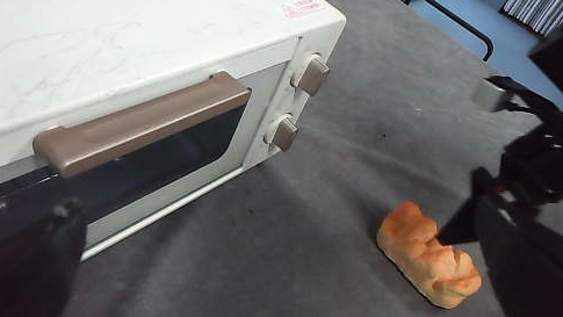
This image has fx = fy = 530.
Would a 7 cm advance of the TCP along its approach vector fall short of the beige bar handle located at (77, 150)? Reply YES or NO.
YES
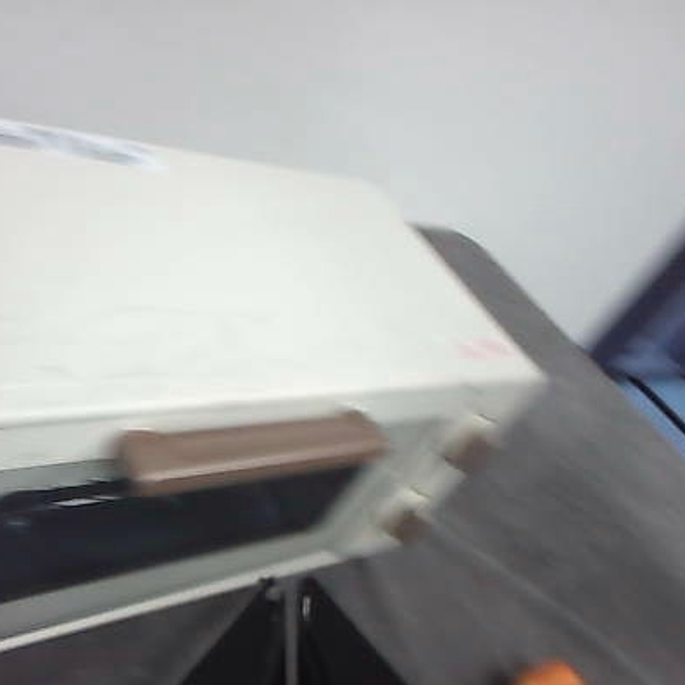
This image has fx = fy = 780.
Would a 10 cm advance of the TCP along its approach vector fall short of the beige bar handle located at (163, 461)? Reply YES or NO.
YES
